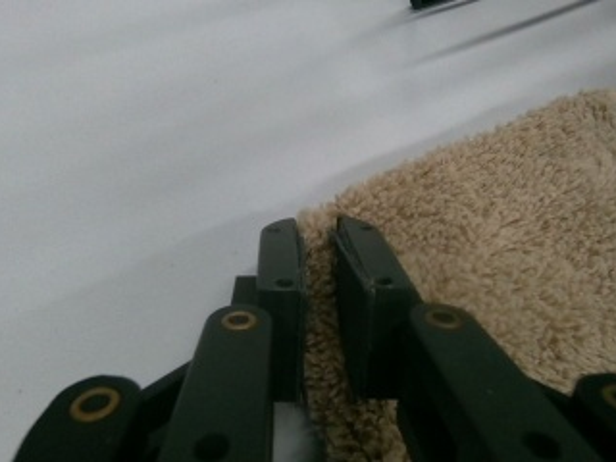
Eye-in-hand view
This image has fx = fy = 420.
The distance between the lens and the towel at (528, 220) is 4.2 inches.
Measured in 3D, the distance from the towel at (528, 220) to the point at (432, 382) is 2.6 inches.
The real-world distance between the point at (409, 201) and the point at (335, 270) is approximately 1.1 inches.
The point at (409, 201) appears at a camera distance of 4.2 inches.
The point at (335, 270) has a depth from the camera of 3.7 inches.
